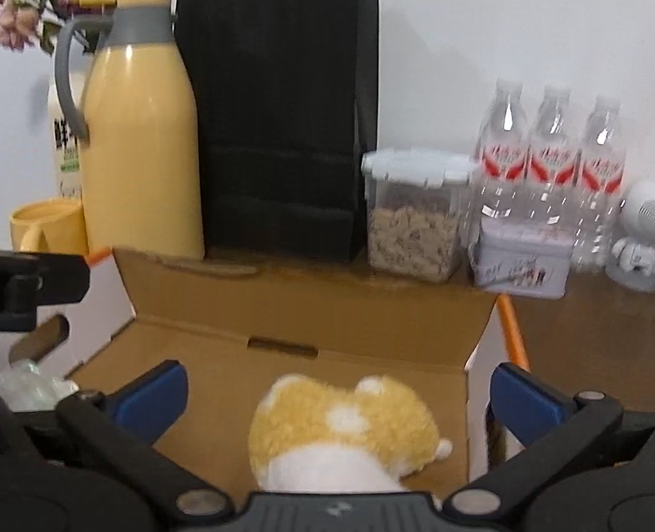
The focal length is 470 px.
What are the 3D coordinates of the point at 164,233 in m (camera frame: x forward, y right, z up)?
(0.477, -0.174, 0.034)

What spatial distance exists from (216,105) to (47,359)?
368 millimetres

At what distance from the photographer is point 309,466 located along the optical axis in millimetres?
181

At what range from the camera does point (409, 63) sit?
0.55 meters

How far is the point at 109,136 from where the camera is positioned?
0.42 metres

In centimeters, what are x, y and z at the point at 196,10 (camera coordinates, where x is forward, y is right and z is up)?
(50.6, -16.6, 31.8)

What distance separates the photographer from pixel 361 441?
0.644 ft

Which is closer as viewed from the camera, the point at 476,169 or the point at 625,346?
the point at 625,346

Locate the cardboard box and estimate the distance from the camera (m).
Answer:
(302, 304), 0.355 m

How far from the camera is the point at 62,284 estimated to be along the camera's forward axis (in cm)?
14.5

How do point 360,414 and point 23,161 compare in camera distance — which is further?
point 23,161

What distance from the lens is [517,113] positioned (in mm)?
510

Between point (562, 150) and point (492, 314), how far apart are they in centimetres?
29.5

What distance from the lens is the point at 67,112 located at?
0.39 metres

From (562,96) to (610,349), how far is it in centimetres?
30.4

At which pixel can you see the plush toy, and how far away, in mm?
(340, 436), 195 mm

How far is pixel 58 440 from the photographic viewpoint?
0.255 feet

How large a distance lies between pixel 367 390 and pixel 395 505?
18.4 centimetres

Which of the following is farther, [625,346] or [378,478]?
[625,346]
